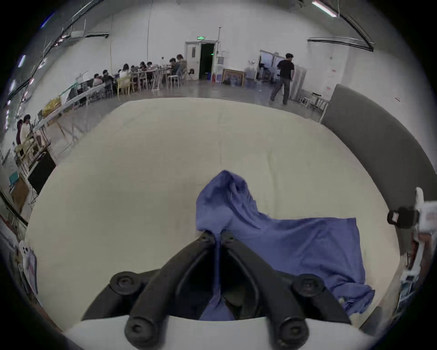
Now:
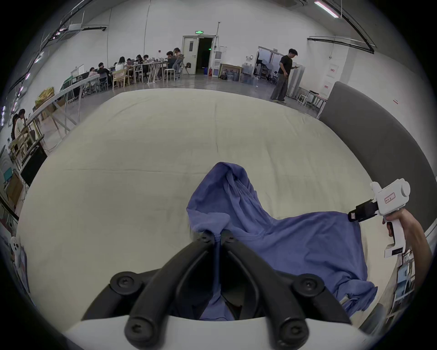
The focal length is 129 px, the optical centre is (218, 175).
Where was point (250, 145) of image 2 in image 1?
[252, 154]
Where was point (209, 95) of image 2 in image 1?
[212, 104]
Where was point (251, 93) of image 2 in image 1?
[255, 97]
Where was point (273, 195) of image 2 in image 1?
[272, 201]
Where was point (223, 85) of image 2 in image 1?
[227, 90]
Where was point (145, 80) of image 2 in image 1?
[149, 87]
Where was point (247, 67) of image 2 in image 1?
[249, 71]
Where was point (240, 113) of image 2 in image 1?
[243, 121]
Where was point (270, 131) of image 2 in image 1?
[271, 139]
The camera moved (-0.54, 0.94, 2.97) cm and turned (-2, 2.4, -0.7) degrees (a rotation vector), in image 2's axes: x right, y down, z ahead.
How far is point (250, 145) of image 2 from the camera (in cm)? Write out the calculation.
In image 1: (252, 154)
Lens distortion: small
Without the rotation = (252, 154) rotated by (2, -2.4, 0.7) degrees = (247, 150)
Parallax in y = 150 − 145 = 5 px, too small to triangulate
Depth ≈ 41.4 cm
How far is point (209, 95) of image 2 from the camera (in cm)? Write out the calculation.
In image 1: (212, 104)
Lens distortion: too large to triangulate
Depth ≈ 75.3 cm
